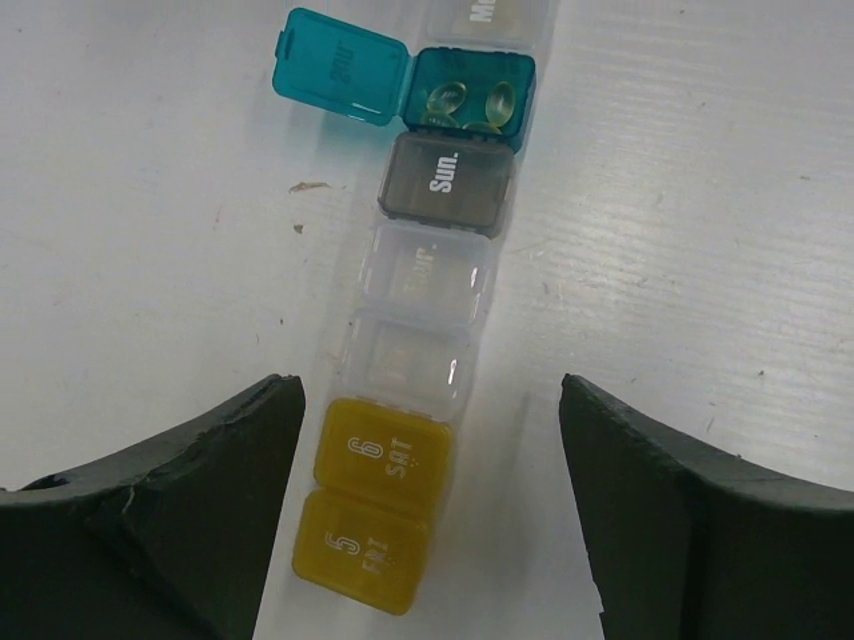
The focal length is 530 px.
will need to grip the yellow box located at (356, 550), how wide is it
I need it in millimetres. 28
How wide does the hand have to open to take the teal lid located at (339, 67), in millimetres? 28
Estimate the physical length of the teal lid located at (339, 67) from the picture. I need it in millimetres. 40
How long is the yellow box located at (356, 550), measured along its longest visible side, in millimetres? 40
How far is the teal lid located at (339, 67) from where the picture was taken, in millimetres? 162
